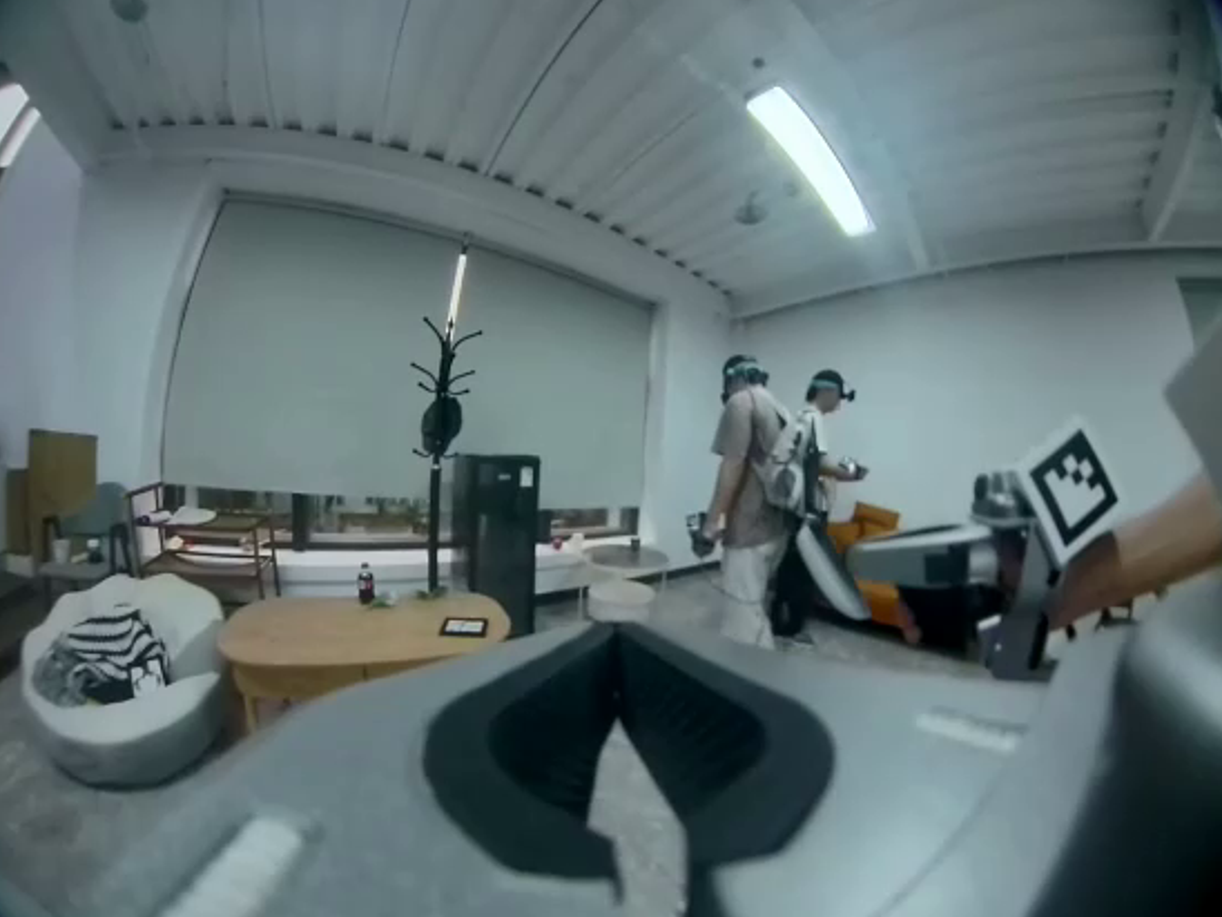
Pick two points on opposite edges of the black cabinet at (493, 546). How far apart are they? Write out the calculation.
Real span: about 37.7 cm
Endpoints: (462, 546), (536, 546)
Apparent span = 536 - 462 = 74 px
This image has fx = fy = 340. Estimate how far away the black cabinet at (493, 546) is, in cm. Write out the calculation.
Depth = focal length * real span / apparent span = 340 * 37.7 / 74 = 173.2 cm
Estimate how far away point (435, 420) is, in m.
1.53
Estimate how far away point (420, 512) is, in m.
2.02
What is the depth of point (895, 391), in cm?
207.7
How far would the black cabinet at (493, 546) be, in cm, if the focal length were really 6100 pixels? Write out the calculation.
Depth = focal length * real span / apparent span = 6100 * 37.7 / 74 = 3107.7 cm
